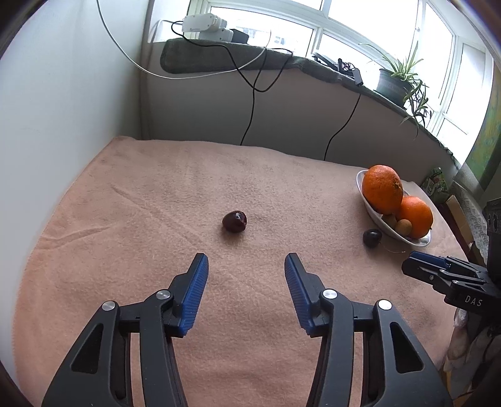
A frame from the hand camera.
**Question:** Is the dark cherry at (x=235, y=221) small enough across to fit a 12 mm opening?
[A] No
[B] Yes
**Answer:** [A] No

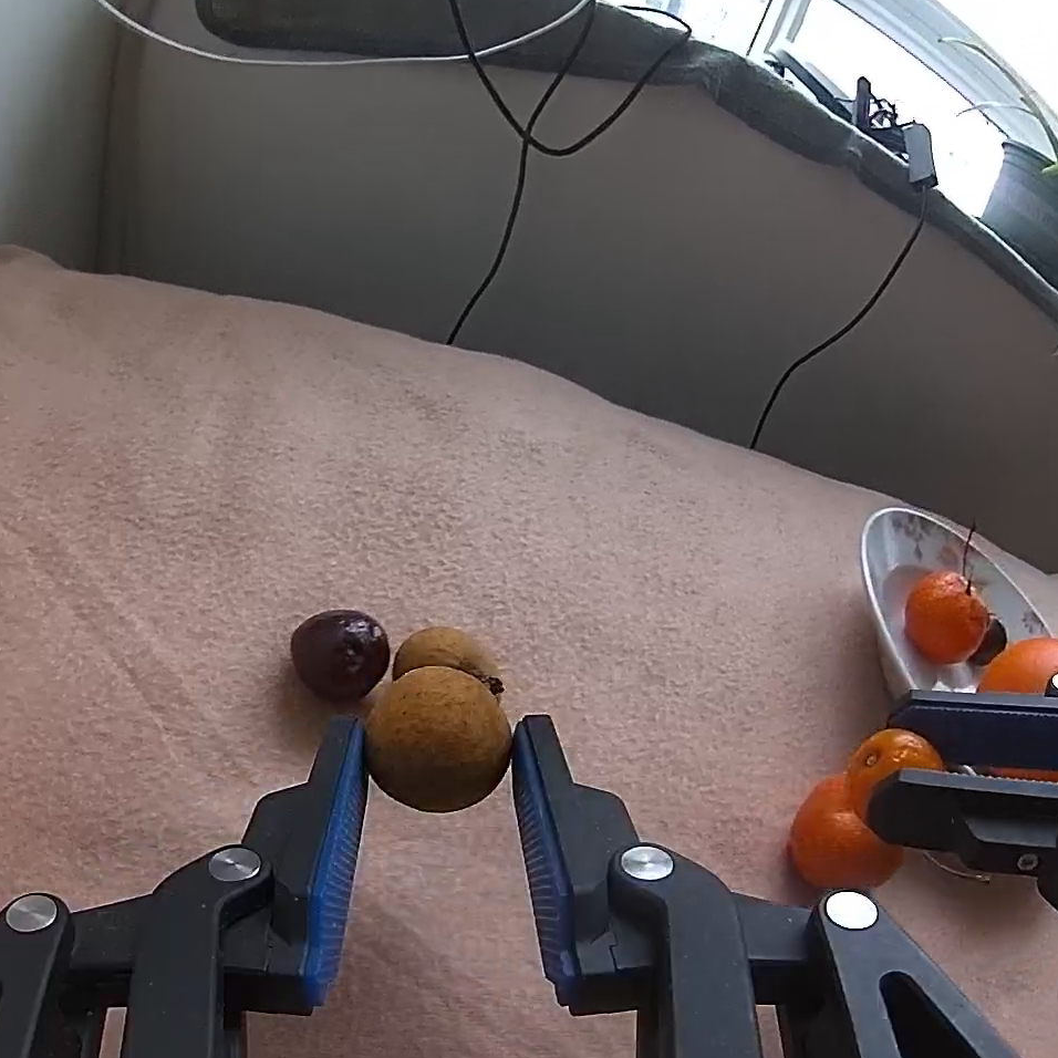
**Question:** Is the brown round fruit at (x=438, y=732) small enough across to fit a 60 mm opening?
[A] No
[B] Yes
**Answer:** [B] Yes

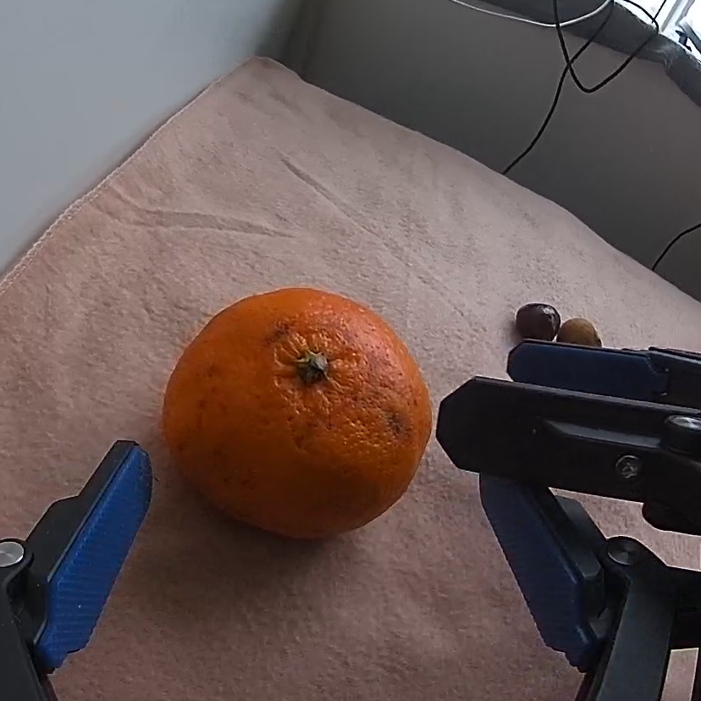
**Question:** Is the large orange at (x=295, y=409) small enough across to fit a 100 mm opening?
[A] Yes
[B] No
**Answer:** [A] Yes

